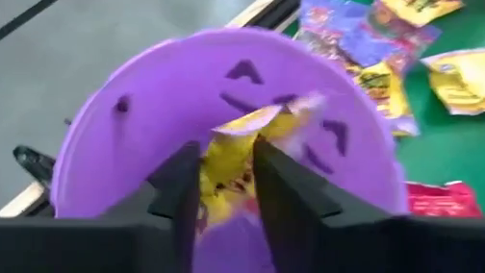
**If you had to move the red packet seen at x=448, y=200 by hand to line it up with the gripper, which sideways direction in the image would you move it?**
left

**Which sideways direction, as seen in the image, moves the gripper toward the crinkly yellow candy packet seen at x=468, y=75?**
right

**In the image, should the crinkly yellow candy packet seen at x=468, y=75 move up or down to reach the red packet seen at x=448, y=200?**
down

